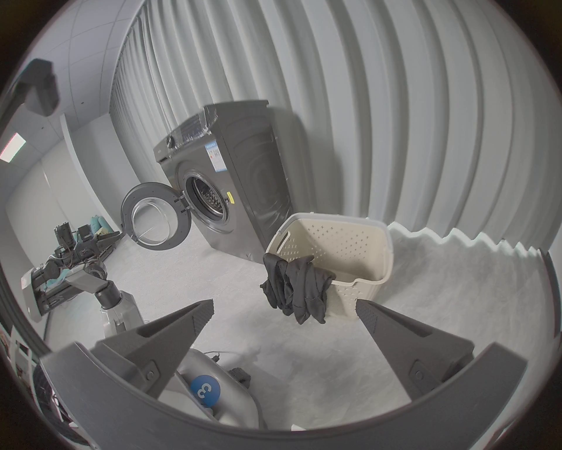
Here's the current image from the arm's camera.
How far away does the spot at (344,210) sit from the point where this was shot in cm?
100.3
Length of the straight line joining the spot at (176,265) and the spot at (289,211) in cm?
105.2
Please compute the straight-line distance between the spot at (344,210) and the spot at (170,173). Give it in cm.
112.6
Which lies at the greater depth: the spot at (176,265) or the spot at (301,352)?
spot at (176,265)
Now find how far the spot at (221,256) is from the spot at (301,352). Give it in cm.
84.3
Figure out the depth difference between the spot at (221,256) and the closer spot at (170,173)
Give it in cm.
35.7
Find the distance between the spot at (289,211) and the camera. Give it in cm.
97.6
